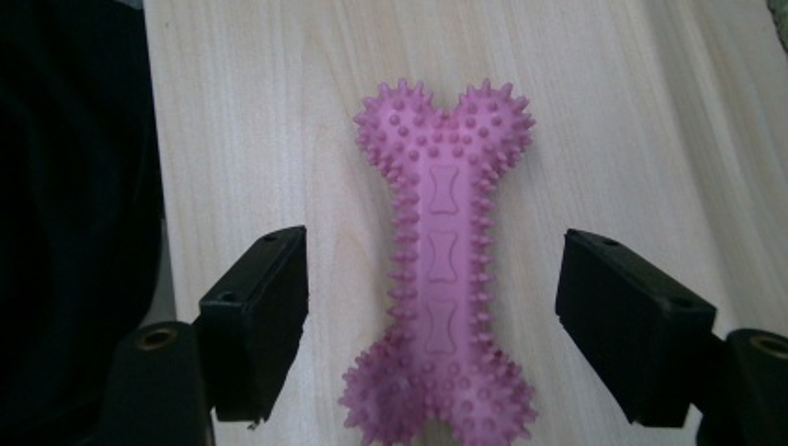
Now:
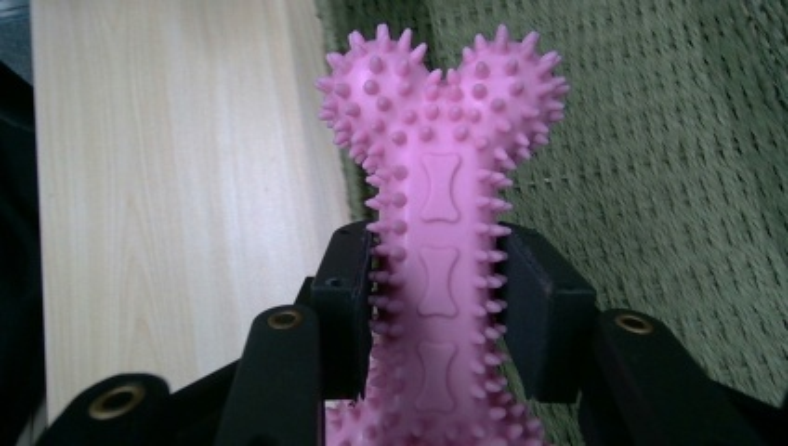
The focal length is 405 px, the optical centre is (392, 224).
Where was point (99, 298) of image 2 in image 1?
[265, 198]
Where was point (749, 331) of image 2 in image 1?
out of view
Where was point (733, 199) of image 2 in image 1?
out of view
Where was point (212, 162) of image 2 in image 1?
out of view
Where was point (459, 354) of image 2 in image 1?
moved
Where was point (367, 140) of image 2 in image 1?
moved
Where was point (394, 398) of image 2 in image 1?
moved
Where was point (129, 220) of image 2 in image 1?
[311, 66]
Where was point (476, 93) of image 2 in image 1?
moved
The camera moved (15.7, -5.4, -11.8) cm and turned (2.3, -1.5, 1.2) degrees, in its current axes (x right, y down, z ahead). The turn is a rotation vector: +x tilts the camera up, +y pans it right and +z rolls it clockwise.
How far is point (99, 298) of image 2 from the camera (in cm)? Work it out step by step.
Same point in image 1: (265, 198)
Lens distortion: small
Without the rotation = (265, 198) rotated by (-2.3, 1.5, -1.2) degrees = (276, 217)
Shift in x = 276 − 99 = 177 px
Pixels from centre = 276 − 392 = -116 px
Depth = (focal length × move right − pixels from centre × move ahead) / shift = (405 × 15.7 − (-116) × (-11.8)) / 177 = (6358.5 − 1368.8) / 177 = 4989.7 / 177 = 28.2 cm
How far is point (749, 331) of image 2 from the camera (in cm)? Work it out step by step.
Same point in image 1: out of view, so can't triangulate
Depth by eye ≈ 23.2 cm
